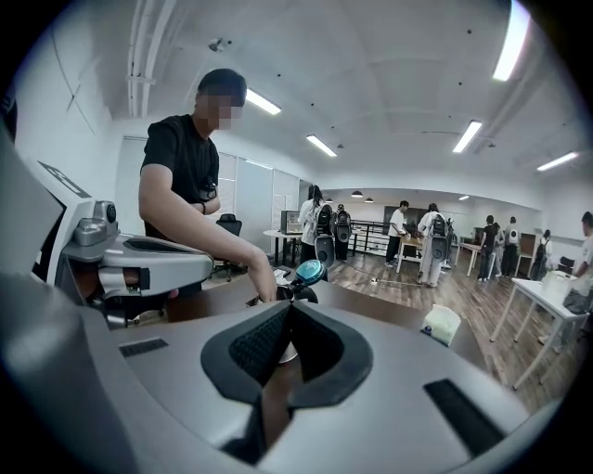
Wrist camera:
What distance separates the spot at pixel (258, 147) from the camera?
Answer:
About 3.05 m
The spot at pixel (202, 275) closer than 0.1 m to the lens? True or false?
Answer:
False
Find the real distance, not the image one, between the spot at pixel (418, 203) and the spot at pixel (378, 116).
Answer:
About 3.23 m
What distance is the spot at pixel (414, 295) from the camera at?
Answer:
About 1.87 m
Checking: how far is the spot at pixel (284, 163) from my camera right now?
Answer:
About 3.78 m
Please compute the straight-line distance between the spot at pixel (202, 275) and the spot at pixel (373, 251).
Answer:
About 5.11 m
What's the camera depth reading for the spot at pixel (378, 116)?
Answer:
About 2.50 m
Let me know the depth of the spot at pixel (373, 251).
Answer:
About 4.43 m
